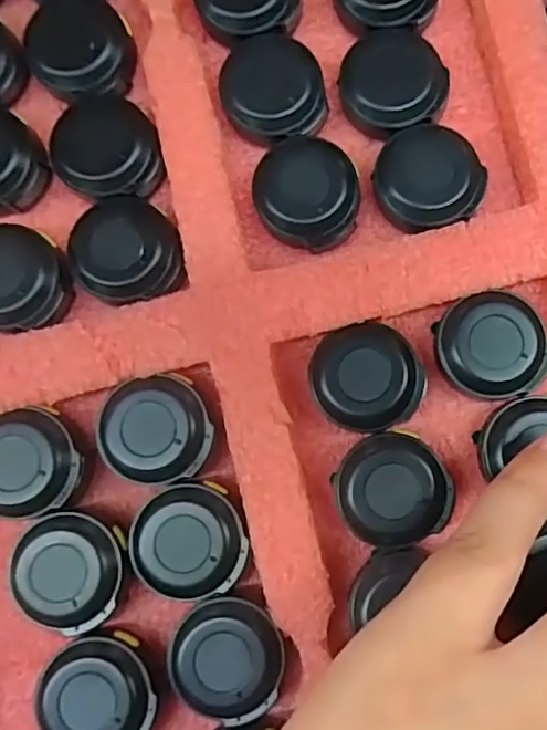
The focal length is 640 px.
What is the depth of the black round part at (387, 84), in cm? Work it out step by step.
Edges: (338, 84), (449, 84)
Physical size ~ 3.2 cm
Apparent size = 449 - 338 = 111 px
Distance from the camera = focal length * physical size / apparent size = 640 * 3.2 / 111 = 18.5 cm
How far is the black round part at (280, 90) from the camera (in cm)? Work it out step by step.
Edges: (269, 33), (269, 146)
Physical size ~ 3.2 cm
Apparent size = 146 - 33 = 113 px
Distance from the camera = focal length * physical size / apparent size = 640 * 3.2 / 113 = 18.1 cm
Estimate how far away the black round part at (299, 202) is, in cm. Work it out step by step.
Edges: (310, 136), (310, 252)
Physical size ~ 3.3 cm
Apparent size = 252 - 136 = 116 px
Distance from the camera = focal length * physical size / apparent size = 640 * 3.3 / 116 = 18.2 cm
